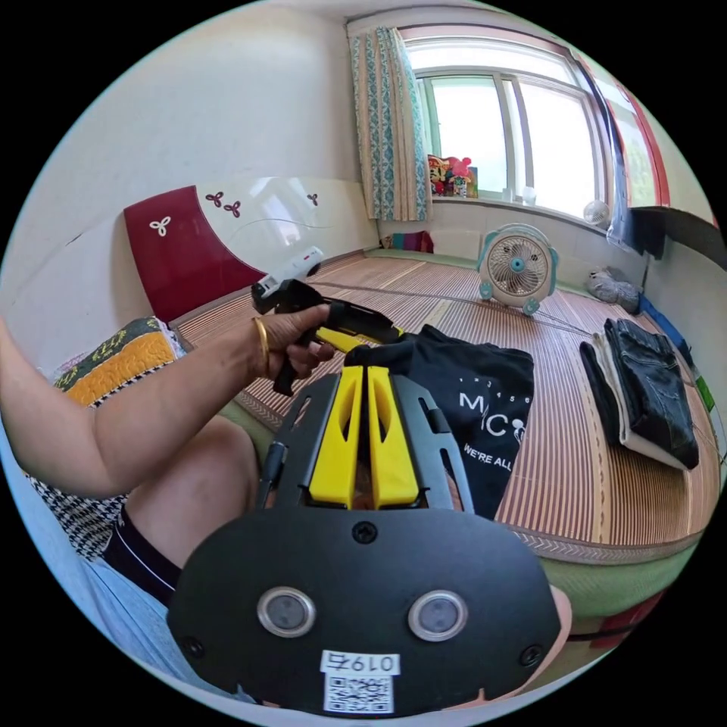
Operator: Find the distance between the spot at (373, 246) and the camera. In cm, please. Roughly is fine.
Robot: Approximately 177 centimetres.
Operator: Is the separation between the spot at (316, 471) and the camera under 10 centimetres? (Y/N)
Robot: Y.
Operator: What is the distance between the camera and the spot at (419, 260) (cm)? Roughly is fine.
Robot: Approximately 143 centimetres.
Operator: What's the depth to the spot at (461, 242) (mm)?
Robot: Approximately 1458 millimetres.
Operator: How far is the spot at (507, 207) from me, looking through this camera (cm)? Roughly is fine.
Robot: Approximately 111 centimetres.
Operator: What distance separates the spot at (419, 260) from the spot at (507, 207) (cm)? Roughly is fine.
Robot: Approximately 84 centimetres.
